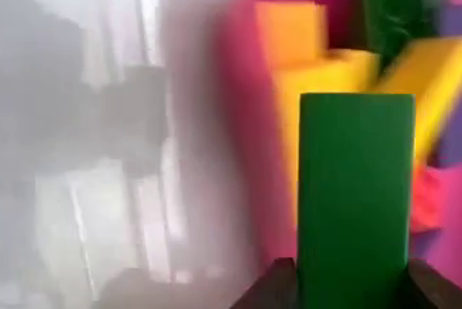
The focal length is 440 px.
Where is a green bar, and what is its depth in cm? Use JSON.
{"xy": [355, 125], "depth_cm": 8.9}
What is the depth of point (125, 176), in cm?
19.2
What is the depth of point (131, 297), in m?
0.209
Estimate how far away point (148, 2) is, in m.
0.178
